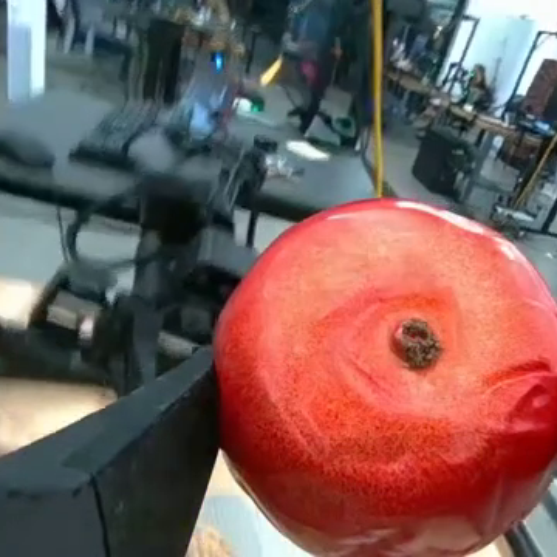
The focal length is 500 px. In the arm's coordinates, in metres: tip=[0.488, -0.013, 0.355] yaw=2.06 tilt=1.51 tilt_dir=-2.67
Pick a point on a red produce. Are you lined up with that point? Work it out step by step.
Red produce: pixel (395, 364)
Going straight down, the gripper lands at: (397, 367)
Gap right in the picture ≈ -0.006 m
Gap up in the picture ≈ -0.020 m
Picture right, in the arm's axes = (cos(yaw), sin(yaw)) = (cos(2.06), sin(2.06)) = (-0.470, 0.883)
Picture up, in the arm's axes = (-sin(yaw), cos(yaw)) = (-0.883, -0.470)
Move = gap right * picture right + gap up * picture up = -0.006 * (-0.470, 0.883) + (-0.020) * (-0.883, -0.470) = (0.020, 0.004) m
Target = tip + move = (0.488, -0.013) + (0.020, 0.004) = (0.508, -0.009) m
Distance to move = sqrt(0.020^2 + 0.004^2) = 0.02040 m
Lined up (within 0.02 m)? 0.02040 >= 0.02, so no
